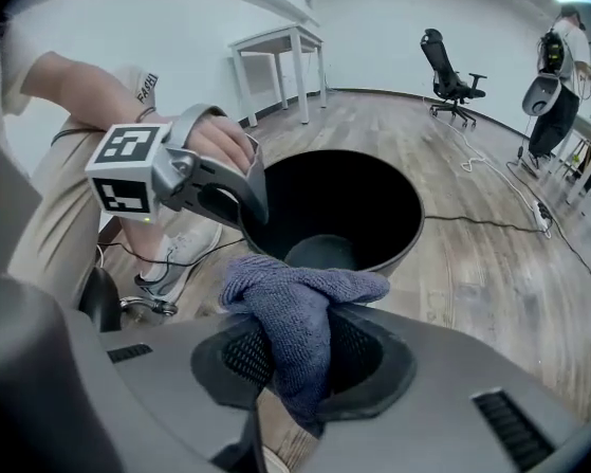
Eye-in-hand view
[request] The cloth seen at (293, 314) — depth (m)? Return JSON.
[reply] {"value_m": 0.085}
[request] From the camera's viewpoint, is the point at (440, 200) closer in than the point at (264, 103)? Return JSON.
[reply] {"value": true}
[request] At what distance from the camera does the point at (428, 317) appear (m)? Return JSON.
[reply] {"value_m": 0.267}
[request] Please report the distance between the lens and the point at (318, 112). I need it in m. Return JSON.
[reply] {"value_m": 1.370}
